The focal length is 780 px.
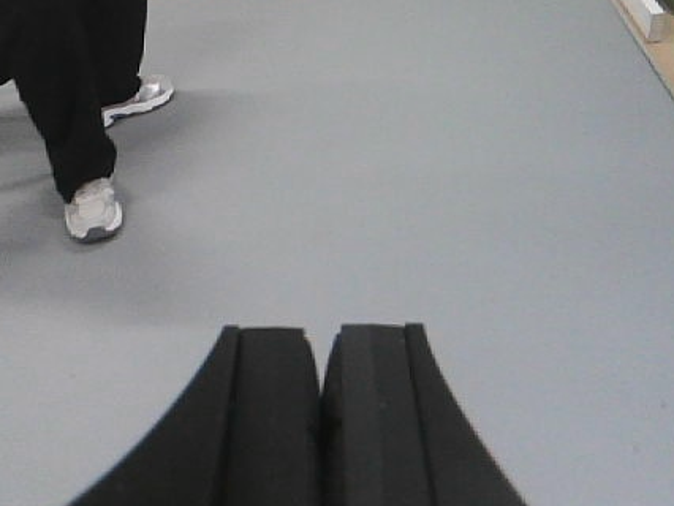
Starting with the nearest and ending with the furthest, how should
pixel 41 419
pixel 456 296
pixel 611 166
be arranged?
pixel 41 419, pixel 456 296, pixel 611 166

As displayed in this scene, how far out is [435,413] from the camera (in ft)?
0.408

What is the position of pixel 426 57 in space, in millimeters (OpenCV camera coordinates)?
(237, -518, 2048)

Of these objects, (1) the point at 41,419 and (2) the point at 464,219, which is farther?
(2) the point at 464,219

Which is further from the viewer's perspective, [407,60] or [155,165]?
[407,60]

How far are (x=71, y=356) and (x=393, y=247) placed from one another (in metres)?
0.599

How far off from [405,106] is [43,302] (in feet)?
3.057

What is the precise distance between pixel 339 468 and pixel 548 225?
4.742 feet

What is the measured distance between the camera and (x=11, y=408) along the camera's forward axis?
4.143ft

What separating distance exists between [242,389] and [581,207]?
1.476 m

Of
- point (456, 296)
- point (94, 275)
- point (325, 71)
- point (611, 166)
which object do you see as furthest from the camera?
point (325, 71)

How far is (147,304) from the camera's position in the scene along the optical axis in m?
1.417

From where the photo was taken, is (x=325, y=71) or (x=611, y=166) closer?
(x=611, y=166)

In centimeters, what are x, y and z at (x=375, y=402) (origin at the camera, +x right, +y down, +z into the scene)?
(0.6, 2.2, 12.1)

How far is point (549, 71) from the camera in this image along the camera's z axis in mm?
1936

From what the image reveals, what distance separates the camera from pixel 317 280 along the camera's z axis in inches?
56.33

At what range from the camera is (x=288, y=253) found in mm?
1491

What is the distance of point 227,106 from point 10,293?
28.44 inches

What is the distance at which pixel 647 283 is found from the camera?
4.471 ft

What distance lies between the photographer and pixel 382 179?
1647 mm

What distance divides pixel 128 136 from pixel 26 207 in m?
0.310

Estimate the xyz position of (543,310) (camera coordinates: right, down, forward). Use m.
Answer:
(0.344, 0.095, 1.332)

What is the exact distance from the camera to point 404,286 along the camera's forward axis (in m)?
1.402
